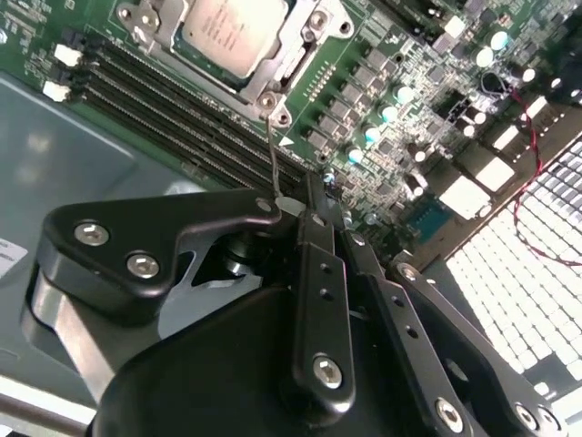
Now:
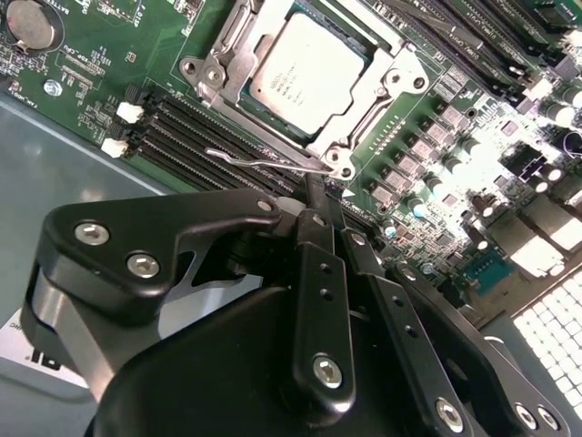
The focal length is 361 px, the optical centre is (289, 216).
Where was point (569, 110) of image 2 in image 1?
[488, 52]
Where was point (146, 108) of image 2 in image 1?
[85, 53]
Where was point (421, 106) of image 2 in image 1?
[349, 51]
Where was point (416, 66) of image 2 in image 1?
[340, 9]
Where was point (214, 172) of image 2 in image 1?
[156, 120]
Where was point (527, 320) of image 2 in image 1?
[457, 259]
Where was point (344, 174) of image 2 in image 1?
[281, 121]
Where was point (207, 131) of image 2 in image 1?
[147, 78]
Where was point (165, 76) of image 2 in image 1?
[103, 23]
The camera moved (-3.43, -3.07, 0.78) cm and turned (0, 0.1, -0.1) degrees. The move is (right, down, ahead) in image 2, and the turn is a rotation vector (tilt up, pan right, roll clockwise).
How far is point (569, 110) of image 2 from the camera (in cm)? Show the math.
In image 1: (488, 52)
Lens distortion: small
Corrected for the turn = (488, 52) rotated by (0, -0.1, 0.1) degrees = (487, 53)
Disparity in x = 487 - 569 = -82 px
Pixels from centre = 487 - 289 = 198 px
Depth = (focal length * move right - pixels from centre * move ahead) / disparity = (361 * (-3.43) - 198 * 0.78) / (-82) = (-1238.23 - 154.44) / (-82) = -1392.67 / (-82) = 17.0 cm
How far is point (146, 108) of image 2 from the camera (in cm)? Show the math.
In image 1: (85, 53)
Lens distortion: small
Corrected for the turn = (85, 53) rotated by (0, -0.1, 0.1) degrees = (84, 52)
Disparity in x = 84 - 146 = -62 px
Pixels from centre = 84 - 289 = -205 px
Depth = (focal length * move right - pixels from centre * move ahead) / disparity = (361 * (-3.43) - (-205) * 0.78) / (-62) = (-1238.23 - (-159.9)) / (-62) = -1078.33 / (-62) = 17.4 cm
